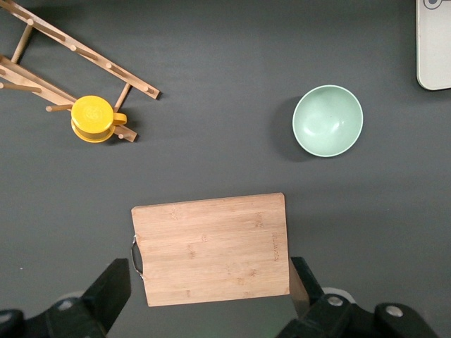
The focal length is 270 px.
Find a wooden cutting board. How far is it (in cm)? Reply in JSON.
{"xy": [210, 250], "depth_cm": 60.4}
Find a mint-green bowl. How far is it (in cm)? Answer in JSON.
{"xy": [328, 117], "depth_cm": 55.6}
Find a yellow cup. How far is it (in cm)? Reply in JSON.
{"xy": [94, 121], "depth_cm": 46.4}
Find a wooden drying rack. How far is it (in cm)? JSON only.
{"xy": [22, 80], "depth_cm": 49.1}
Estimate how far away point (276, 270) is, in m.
0.613
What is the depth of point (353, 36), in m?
0.543
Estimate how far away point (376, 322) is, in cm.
9.7
